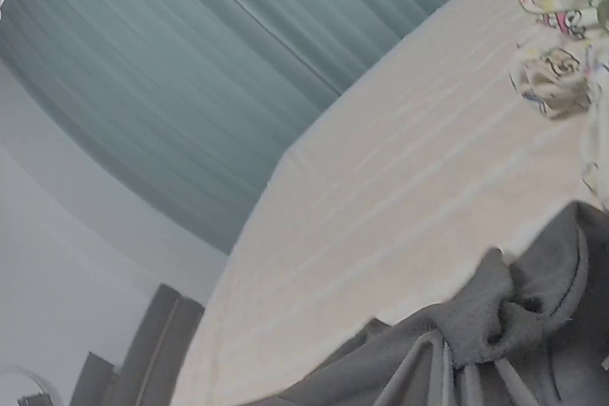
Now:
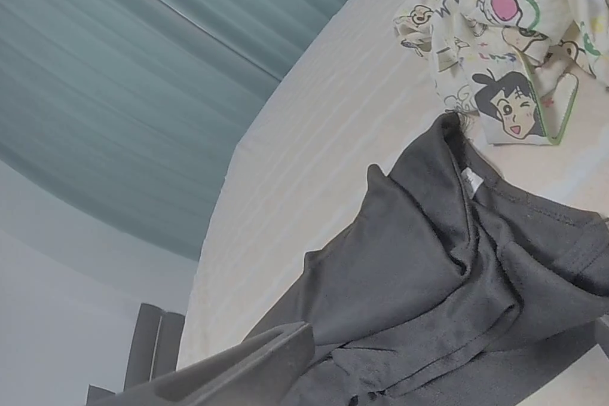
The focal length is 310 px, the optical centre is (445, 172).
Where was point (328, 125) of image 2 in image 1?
[398, 168]
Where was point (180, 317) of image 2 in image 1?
[196, 309]
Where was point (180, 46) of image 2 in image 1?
[245, 42]
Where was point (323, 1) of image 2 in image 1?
[396, 20]
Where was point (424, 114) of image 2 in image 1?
[549, 199]
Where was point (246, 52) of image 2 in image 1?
[310, 59]
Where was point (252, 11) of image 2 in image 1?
[322, 19]
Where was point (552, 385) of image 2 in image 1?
out of view
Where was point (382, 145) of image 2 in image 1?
[480, 223]
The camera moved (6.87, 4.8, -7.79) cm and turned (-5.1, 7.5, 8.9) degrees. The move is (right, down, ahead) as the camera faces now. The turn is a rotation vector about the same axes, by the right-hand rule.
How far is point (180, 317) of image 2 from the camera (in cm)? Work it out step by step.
In image 1: (196, 309)
Lens distortion: too large to triangulate
Depth: about 157.6 cm
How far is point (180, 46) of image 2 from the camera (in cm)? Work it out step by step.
In image 1: (245, 42)
Lens distortion: too large to triangulate
Depth: about 119.7 cm
